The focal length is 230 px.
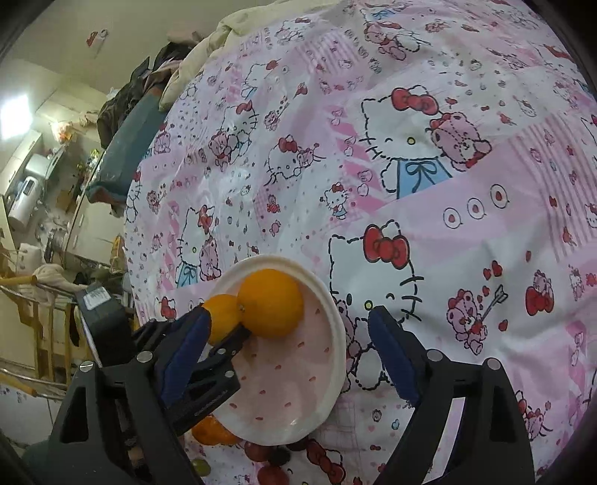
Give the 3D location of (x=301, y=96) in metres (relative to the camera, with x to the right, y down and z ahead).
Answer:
(0.015, -0.194, 0.248)

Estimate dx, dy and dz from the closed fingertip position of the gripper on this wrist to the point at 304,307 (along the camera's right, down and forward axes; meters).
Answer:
(0.012, 0.017, 0.074)

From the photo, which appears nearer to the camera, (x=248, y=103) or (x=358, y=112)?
(x=358, y=112)

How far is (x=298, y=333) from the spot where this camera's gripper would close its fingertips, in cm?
9.1

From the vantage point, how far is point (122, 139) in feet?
1.423

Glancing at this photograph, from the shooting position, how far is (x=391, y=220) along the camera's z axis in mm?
172

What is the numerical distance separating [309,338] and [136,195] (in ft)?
1.517

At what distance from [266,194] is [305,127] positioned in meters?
0.099

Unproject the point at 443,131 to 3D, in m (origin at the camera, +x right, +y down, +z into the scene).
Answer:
(0.135, -0.102, 0.149)

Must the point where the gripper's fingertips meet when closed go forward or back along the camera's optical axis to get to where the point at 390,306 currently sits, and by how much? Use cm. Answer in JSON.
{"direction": "forward", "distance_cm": 2.3}

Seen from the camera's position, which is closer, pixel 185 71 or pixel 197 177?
pixel 197 177

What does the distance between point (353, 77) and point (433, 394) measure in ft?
1.078

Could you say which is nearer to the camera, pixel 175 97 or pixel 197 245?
pixel 197 245

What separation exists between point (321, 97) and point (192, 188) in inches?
10.25

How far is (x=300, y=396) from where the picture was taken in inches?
7.23

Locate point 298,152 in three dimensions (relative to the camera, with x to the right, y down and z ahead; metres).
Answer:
(0.011, -0.115, 0.257)

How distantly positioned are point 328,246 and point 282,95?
251 mm

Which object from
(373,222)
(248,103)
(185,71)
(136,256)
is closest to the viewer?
(373,222)

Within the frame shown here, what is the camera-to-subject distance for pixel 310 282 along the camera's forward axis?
0.197m

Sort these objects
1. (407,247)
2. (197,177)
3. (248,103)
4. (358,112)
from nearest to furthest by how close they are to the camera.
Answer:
1. (407,247)
2. (358,112)
3. (248,103)
4. (197,177)

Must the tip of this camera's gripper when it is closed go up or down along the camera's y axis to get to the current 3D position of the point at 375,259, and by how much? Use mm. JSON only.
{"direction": "up", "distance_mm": 28}

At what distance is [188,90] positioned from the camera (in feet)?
1.528

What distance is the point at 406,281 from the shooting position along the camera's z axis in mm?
150

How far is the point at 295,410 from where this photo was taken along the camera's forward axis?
0.176 metres

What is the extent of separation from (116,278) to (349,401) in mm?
2345

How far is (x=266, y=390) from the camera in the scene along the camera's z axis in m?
0.209

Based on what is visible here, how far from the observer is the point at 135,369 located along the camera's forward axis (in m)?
0.060
